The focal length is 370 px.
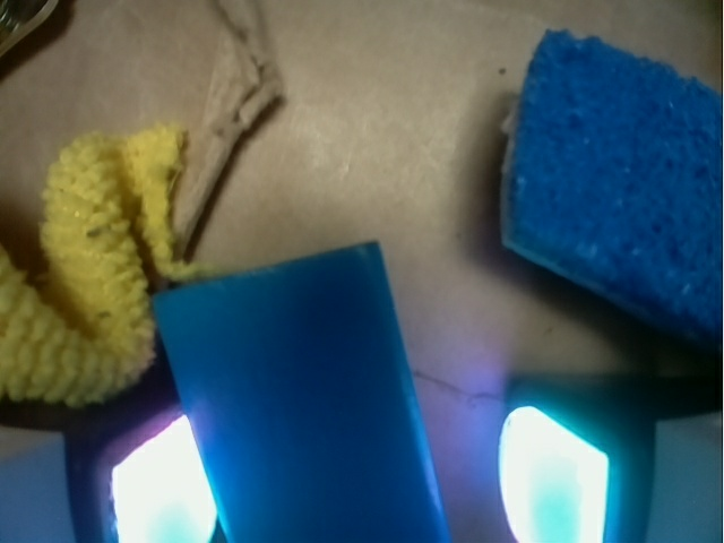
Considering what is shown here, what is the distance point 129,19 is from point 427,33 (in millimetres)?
71

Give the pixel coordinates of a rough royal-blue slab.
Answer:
(628, 182)

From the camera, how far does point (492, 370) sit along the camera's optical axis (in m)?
0.08

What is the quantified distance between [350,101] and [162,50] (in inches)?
1.83

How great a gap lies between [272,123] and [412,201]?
3.6 cm

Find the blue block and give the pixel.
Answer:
(294,384)

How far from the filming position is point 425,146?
0.08 metres

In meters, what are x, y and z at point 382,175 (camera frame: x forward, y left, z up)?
(0.084, -0.009, 0.023)

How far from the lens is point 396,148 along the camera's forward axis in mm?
84

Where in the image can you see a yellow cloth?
(78, 294)

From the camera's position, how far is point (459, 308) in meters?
0.08

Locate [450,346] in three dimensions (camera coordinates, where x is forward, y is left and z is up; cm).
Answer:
(8.4, -2.4, -1.6)

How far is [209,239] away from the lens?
84mm

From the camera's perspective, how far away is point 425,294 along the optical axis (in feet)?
0.28

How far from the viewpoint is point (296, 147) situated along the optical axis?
0.08 metres

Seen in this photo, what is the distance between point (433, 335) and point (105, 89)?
0.10m

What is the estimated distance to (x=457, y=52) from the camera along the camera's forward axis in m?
0.08
